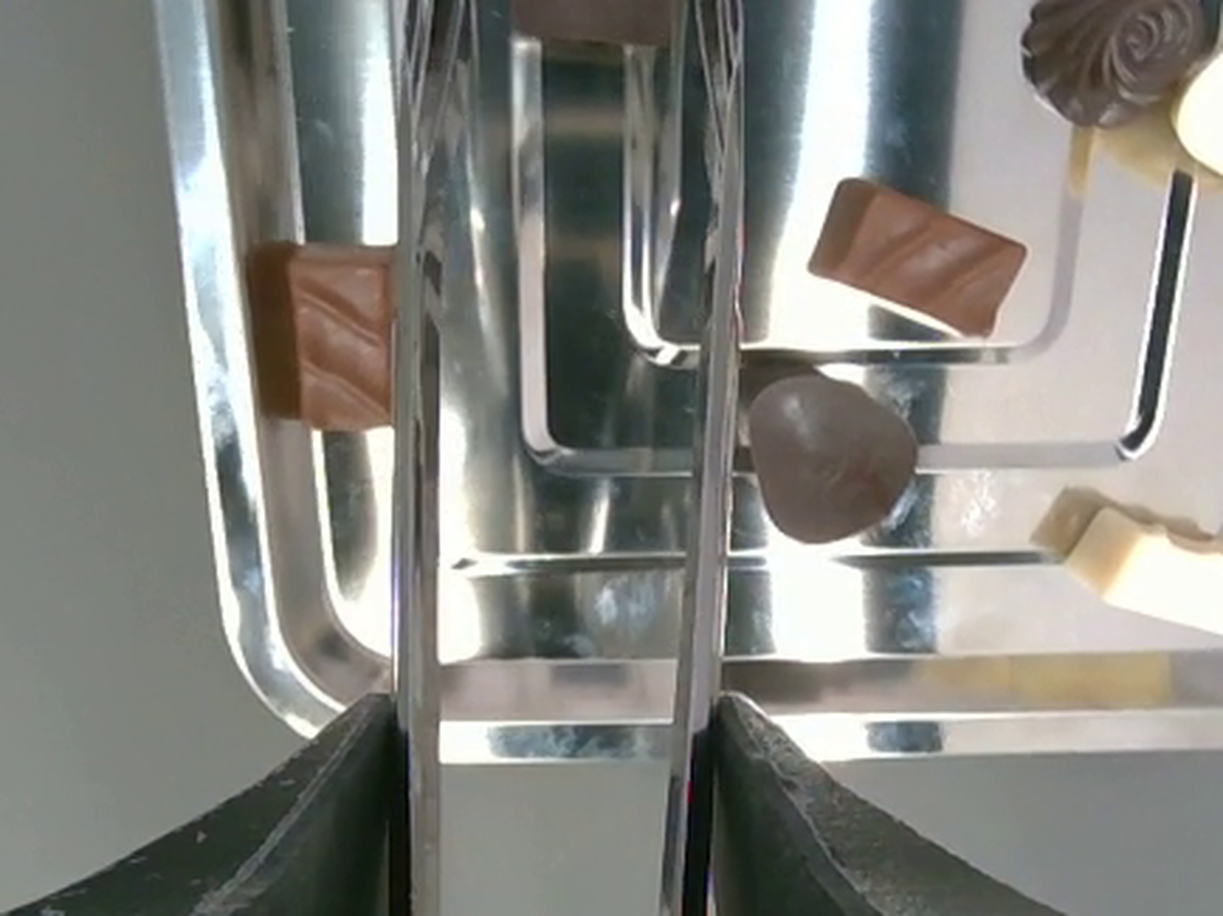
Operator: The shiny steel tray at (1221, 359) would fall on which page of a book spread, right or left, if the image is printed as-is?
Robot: right
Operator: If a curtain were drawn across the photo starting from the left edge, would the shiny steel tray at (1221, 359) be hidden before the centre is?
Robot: no
